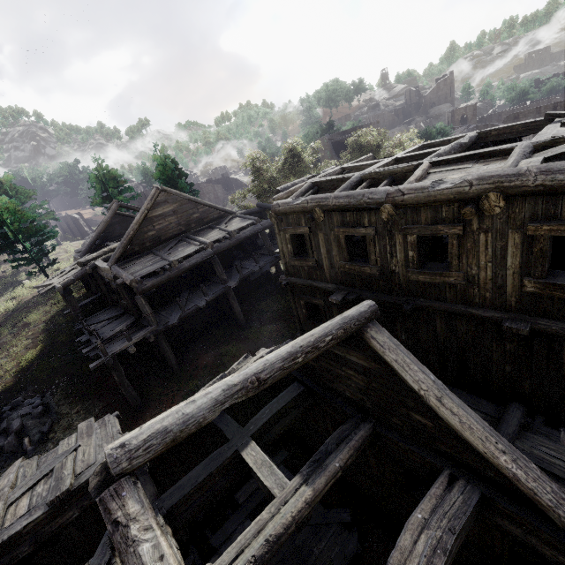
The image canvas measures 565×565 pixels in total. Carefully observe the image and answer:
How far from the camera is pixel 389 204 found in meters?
6.86

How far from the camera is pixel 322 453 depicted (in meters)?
6.23

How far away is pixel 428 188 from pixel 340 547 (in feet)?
35.0

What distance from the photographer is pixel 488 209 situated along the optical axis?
5.46 metres

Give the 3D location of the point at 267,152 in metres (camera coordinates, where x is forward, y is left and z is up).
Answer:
(62.00, 3.20, 28.58)

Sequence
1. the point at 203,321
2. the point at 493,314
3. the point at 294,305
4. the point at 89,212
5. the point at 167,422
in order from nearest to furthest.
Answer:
the point at 167,422
the point at 493,314
the point at 294,305
the point at 203,321
the point at 89,212

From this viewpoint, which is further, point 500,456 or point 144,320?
point 144,320

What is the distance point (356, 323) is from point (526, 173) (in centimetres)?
391

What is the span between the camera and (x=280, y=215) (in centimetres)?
1005

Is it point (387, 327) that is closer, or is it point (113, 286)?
point (387, 327)

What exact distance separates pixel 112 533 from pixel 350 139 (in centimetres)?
2932

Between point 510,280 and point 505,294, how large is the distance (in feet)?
1.16

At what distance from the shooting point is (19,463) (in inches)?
343

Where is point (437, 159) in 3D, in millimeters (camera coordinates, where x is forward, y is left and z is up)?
(7789, -4272, 3396)

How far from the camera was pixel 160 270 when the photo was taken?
1452 cm

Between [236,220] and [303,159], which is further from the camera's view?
[303,159]

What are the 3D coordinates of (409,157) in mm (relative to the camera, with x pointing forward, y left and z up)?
(10156, -4554, 4491)

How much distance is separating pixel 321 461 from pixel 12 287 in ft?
125

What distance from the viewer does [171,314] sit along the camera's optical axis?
15250 mm

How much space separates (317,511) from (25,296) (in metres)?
32.6

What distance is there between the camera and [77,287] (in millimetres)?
27859

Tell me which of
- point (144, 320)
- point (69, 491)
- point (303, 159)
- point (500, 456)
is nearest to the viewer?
point (500, 456)

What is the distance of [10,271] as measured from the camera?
36.0 metres
